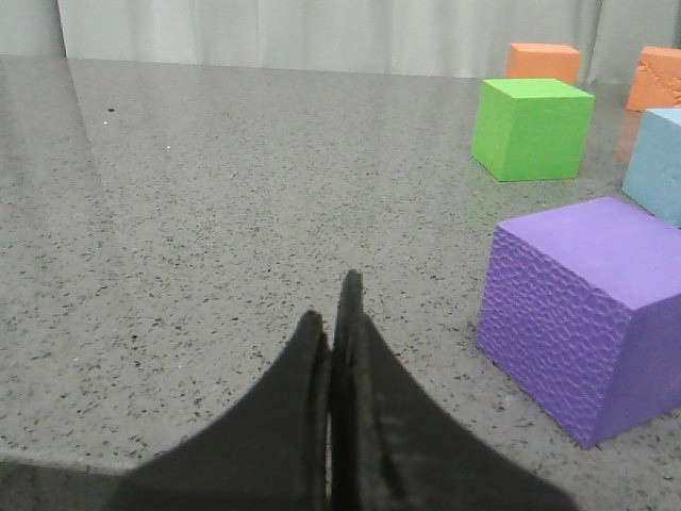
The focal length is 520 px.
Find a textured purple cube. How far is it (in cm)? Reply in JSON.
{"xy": [580, 318], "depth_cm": 16.8}
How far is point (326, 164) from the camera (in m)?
0.41
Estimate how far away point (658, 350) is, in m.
0.17
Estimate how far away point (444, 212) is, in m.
0.34
